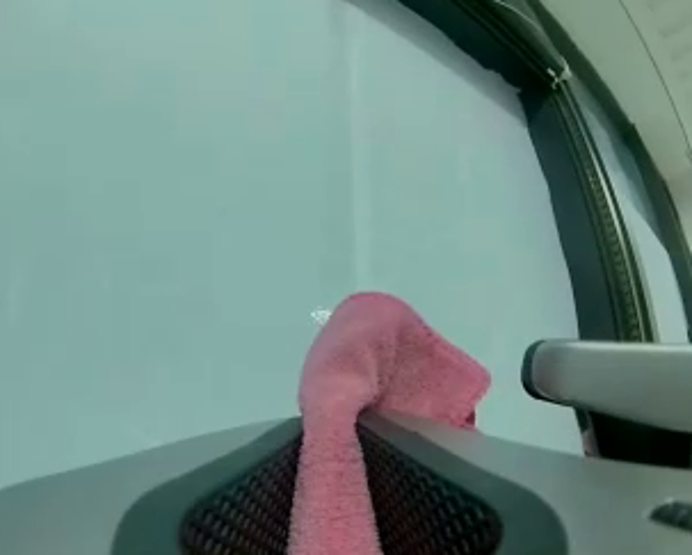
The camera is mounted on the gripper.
Pixel [275, 487] appears at a camera distance of 0.09m.
Given pixel [633, 135] and pixel [601, 7], the farther one from the lens is pixel [633, 135].
Pixel [268, 99] has a depth from the camera of 0.25m.
Pixel [85, 81] lies at a distance from pixel [275, 487] of about 0.25m.
The depth of pixel [85, 81] is 0.17m.
